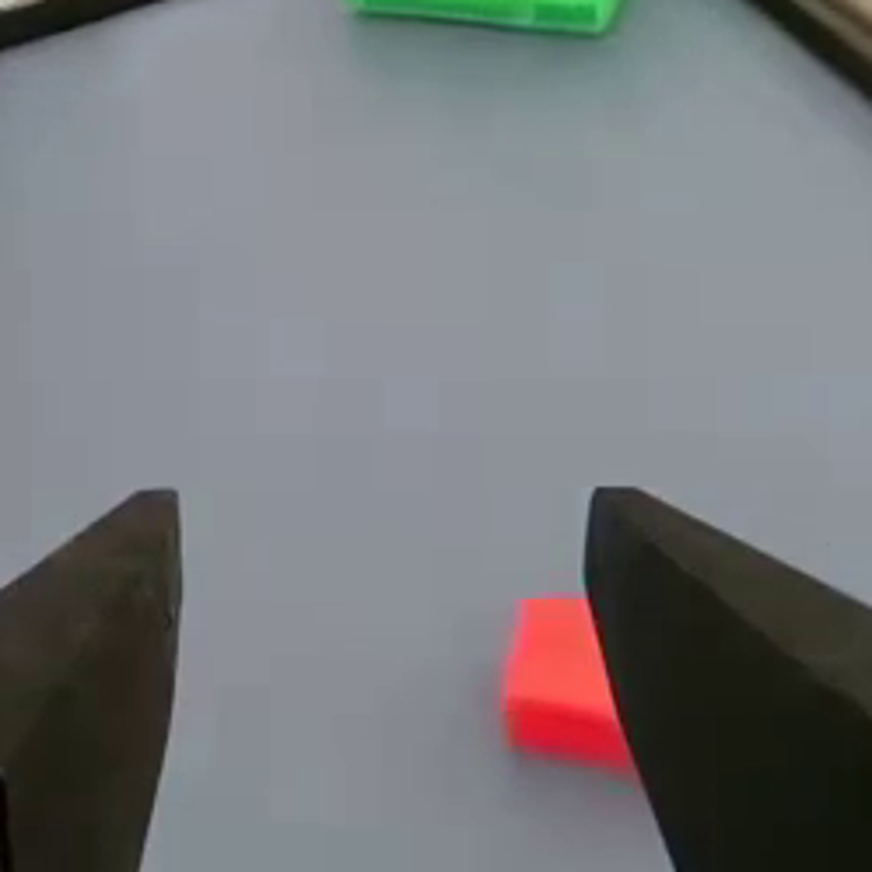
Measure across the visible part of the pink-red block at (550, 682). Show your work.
True size: about 4.2 cm
Edge pixels: (529, 599), (571, 761)
Size in the image = sqrt((571 - 529)^2 + (761 - 599)^2) = 167 px
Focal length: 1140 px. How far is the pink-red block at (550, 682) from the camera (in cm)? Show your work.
Distance from the camera = focal length * true size / size in the image = 1140 * 4.2 / 167 = 28.7 cm
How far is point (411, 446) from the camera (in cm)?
36.5
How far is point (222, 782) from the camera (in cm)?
30.1
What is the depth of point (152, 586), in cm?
8.7
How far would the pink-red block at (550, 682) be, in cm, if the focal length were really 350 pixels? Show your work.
Distance from the camera = focal length * true size / size in the image = 350 * 4.2 / 167 = 8.8 cm
